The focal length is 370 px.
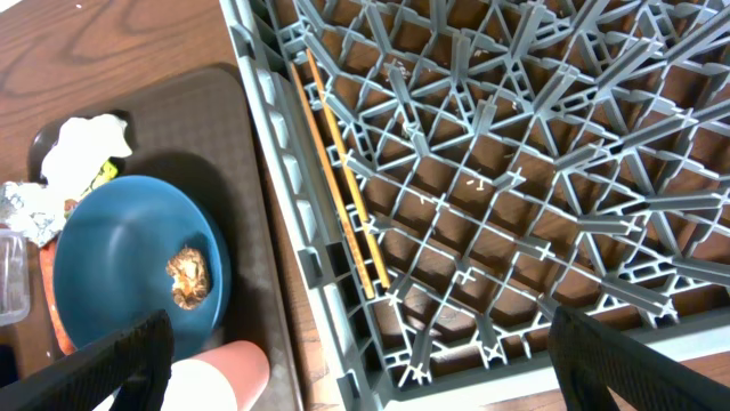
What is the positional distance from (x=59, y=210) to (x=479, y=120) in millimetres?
467

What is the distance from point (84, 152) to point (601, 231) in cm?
53.2

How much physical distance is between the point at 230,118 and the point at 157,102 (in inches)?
3.89

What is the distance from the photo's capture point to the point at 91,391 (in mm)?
66

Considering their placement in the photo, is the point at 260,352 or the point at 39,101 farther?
the point at 39,101

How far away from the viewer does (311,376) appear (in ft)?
1.21

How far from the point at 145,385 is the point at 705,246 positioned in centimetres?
37.4

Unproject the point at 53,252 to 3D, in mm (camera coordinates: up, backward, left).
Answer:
(-56, -415, 349)

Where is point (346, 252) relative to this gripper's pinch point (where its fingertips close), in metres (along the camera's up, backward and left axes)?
(-0.011, -0.250, 0.014)

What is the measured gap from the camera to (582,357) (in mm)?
79

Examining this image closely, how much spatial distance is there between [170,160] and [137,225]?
0.08 metres

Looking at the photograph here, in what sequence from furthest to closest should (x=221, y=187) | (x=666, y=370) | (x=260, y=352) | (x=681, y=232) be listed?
(x=221, y=187)
(x=260, y=352)
(x=681, y=232)
(x=666, y=370)

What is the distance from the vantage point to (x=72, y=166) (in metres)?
0.43

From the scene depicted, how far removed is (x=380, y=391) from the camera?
0.31 metres

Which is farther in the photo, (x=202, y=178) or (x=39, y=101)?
(x=39, y=101)

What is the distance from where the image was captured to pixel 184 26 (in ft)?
1.39

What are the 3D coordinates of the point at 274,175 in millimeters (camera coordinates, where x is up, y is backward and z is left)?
(21, -279, 65)

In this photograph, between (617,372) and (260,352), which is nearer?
(617,372)

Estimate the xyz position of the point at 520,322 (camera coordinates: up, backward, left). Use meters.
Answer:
(-0.102, -0.316, -0.137)

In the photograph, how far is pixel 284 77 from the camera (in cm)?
37.0

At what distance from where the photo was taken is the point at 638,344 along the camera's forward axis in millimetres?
70

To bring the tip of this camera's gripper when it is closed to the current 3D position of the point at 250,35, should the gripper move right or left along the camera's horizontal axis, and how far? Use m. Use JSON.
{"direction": "left", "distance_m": 0.093}

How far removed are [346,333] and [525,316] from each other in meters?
0.15

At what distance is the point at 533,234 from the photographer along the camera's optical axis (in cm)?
31.7

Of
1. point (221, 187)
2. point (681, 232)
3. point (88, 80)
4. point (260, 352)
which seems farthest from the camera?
point (88, 80)

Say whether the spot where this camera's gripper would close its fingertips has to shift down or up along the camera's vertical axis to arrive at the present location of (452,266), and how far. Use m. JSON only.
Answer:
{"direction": "down", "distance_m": 0.022}

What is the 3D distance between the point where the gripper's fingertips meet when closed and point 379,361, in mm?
264
